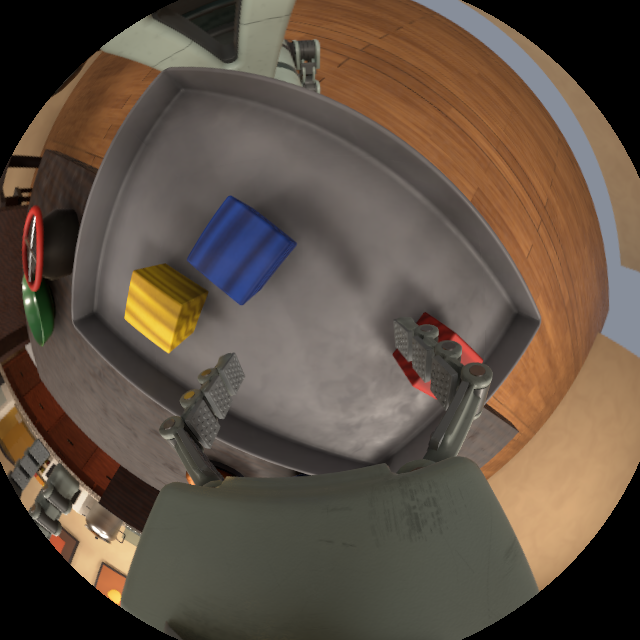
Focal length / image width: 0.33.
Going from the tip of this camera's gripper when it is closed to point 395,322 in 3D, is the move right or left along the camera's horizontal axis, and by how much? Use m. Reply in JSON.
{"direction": "right", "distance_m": 0.055}

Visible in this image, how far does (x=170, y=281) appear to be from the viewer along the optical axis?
0.475 feet

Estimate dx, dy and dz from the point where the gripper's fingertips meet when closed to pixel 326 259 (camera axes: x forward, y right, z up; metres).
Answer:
(0.023, 0.009, 0.072)

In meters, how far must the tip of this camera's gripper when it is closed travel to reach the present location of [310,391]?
0.087

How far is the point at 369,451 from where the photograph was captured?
0.851ft

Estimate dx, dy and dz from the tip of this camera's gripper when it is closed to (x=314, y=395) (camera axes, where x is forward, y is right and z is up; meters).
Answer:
(0.070, -0.002, -0.060)

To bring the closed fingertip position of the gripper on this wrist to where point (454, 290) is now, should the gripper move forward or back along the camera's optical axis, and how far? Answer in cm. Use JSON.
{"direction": "forward", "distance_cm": 3.4}

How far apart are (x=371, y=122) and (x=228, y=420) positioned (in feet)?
1.026

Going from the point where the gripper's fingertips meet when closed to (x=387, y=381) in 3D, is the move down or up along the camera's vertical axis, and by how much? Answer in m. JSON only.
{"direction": "down", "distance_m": 0.045}

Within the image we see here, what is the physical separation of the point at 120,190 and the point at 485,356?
0.487 metres

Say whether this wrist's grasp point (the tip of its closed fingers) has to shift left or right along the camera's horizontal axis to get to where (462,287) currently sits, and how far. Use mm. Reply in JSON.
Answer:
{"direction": "right", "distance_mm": 150}

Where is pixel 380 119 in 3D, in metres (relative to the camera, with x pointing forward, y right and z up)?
(0.655, 0.290, 0.962)

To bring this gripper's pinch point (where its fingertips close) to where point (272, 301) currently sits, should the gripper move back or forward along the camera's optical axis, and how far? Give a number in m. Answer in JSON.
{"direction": "forward", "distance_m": 0.034}

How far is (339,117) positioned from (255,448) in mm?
322

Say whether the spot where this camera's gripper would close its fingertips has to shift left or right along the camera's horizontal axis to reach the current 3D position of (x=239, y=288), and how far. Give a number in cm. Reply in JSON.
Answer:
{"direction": "left", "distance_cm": 4.7}

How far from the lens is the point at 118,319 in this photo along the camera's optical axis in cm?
18.1

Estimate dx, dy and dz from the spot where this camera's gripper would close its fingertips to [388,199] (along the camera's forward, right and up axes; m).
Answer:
(0.005, 0.062, 0.125)

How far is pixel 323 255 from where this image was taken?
17.0 centimetres

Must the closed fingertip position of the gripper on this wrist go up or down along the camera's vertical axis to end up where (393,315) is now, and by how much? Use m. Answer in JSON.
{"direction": "up", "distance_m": 0.026}

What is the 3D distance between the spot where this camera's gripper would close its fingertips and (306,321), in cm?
4.6
